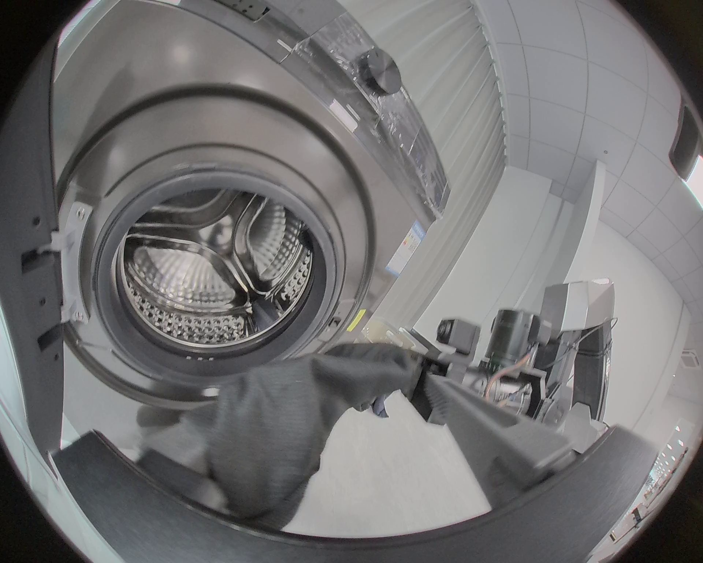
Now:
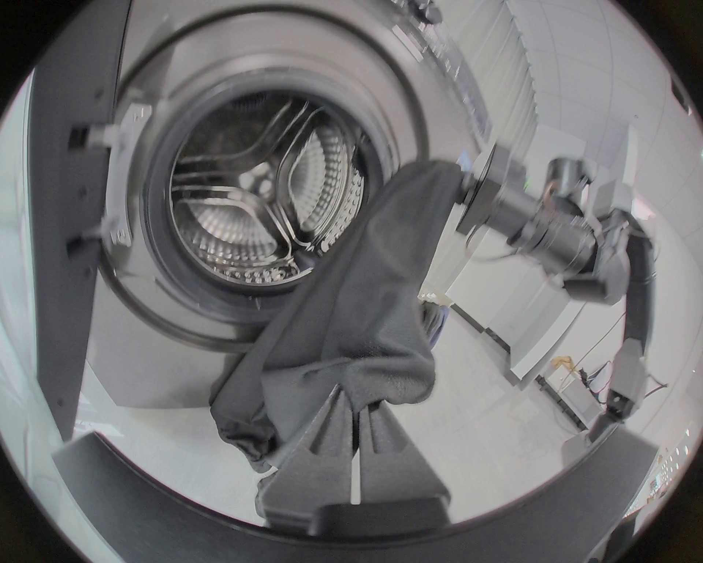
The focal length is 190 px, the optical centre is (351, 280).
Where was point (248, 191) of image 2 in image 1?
[205, 244]
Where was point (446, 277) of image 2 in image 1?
[412, 312]
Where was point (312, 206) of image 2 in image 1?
[270, 259]
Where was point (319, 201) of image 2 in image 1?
[277, 254]
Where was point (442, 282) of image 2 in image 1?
[408, 317]
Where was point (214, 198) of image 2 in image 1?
[171, 248]
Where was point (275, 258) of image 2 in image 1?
[233, 306]
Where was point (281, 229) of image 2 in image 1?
[239, 279]
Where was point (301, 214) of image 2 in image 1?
[259, 264]
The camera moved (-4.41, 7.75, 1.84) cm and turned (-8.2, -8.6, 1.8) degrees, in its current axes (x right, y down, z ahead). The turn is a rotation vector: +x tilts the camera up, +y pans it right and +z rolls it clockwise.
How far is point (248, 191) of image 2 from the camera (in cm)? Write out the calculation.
Same point in image 1: (205, 244)
Lens distortion: too large to triangulate
Depth by eye ≈ 39.1 cm
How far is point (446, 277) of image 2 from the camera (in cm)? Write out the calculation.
Same point in image 1: (412, 312)
Lens distortion: small
With the camera's turn undone = (412, 312) rotated by (8.2, 8.6, -1.8) degrees = (445, 283)
Disparity in y = 283 − 277 = 6 px, too small to triangulate
Depth by eye ≈ 205.0 cm
